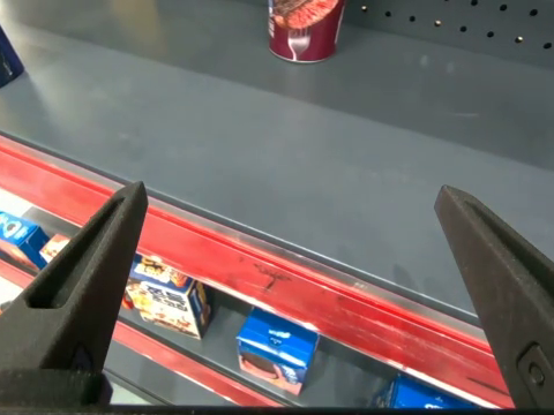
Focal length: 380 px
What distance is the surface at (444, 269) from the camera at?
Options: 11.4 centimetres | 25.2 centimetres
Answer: 25.2 centimetres
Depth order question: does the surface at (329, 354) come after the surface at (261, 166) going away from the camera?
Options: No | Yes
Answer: Yes
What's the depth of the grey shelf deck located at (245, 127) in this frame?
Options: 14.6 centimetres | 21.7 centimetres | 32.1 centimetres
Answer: 32.1 centimetres
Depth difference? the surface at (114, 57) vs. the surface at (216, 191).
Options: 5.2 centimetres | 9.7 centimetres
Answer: 9.7 centimetres
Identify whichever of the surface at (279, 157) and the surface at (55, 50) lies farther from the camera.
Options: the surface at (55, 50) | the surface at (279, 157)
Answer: the surface at (55, 50)
